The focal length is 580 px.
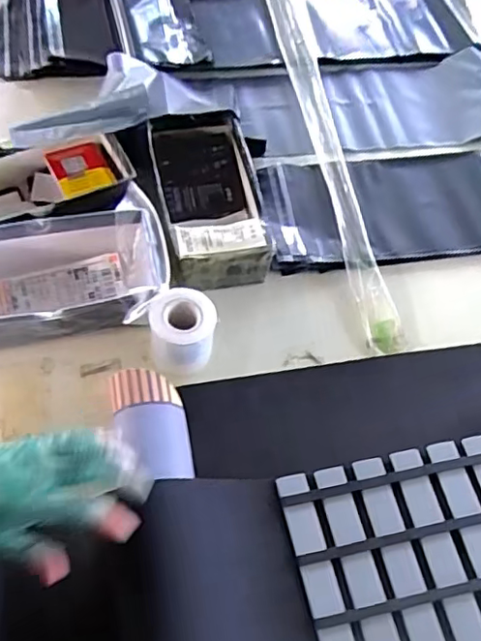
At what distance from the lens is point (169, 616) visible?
0.46m

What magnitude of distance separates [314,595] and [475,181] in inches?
22.70

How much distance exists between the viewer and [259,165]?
79.4 centimetres

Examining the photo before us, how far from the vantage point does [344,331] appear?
25.82 inches

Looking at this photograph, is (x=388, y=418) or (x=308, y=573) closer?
(x=308, y=573)

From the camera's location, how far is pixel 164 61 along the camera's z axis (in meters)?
0.84

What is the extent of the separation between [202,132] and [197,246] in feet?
0.63

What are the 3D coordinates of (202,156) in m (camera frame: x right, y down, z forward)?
(-0.049, -0.185, 0.753)

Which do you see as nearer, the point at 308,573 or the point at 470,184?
the point at 308,573

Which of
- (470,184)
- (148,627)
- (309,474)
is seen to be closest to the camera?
(148,627)

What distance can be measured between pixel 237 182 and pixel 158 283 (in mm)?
212

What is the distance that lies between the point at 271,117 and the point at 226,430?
48.9cm

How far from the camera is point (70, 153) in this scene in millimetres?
720

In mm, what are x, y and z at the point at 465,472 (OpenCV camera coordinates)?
(219, 153, 557)

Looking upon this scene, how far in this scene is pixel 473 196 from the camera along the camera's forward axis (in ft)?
2.62

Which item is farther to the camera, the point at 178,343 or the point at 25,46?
the point at 25,46

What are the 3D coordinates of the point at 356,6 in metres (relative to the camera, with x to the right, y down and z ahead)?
(0.170, -0.452, 0.999)

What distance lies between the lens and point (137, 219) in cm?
65.7

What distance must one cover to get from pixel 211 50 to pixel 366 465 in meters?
0.62

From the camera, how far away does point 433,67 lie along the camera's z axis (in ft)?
3.10

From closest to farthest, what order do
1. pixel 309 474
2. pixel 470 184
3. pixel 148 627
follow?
pixel 148 627, pixel 309 474, pixel 470 184

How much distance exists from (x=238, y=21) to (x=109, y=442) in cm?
71.1

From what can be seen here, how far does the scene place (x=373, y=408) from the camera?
1.964ft
